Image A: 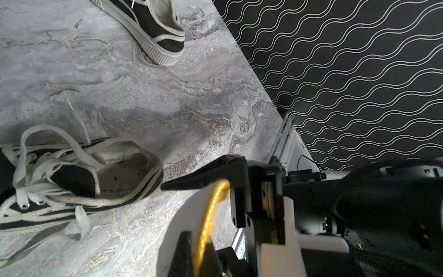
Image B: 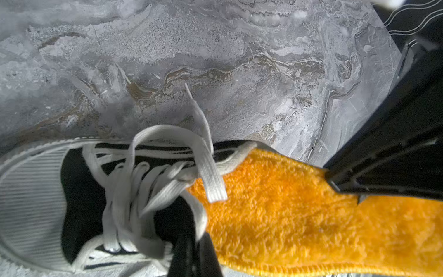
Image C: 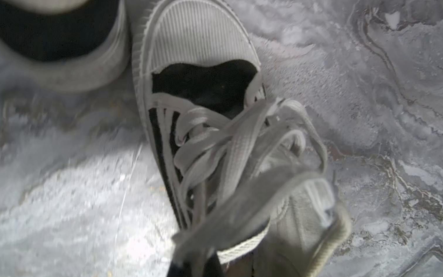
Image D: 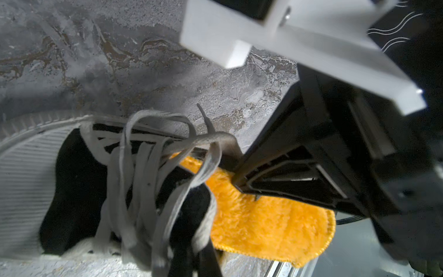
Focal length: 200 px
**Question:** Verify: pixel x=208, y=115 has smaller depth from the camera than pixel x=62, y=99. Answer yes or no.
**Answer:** No

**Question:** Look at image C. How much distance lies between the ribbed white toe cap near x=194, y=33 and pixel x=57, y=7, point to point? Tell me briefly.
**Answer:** Just about 8.6 centimeters.

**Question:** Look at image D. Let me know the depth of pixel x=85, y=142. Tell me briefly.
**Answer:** The depth is 15.0 centimeters.

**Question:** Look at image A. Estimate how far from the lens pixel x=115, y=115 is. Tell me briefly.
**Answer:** Pixel x=115, y=115 sits about 30.8 centimeters away.

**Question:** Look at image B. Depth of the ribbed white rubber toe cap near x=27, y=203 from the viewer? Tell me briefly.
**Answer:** Somewhere near 12.6 centimeters.

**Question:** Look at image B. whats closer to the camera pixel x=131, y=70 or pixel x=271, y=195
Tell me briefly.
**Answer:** That's pixel x=271, y=195.

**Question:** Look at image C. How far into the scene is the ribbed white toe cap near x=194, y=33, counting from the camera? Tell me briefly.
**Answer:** Looks like 14.1 centimeters.

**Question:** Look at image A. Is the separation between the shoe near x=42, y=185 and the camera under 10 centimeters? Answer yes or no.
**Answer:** No

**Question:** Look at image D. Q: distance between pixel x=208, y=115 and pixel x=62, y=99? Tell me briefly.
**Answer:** Around 15.2 centimeters.

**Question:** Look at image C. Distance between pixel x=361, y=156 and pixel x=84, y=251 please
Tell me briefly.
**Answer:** That's roughly 28.1 centimeters.

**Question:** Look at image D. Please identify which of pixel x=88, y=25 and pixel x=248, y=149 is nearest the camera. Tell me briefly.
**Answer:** Pixel x=248, y=149 is in front.

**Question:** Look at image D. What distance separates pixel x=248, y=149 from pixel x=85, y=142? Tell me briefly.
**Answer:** Around 13.2 centimeters.

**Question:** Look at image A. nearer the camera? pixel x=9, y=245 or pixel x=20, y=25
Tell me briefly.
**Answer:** The closer one is pixel x=9, y=245.

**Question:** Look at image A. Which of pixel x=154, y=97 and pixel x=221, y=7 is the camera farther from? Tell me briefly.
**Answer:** Pixel x=221, y=7 sits farther back.

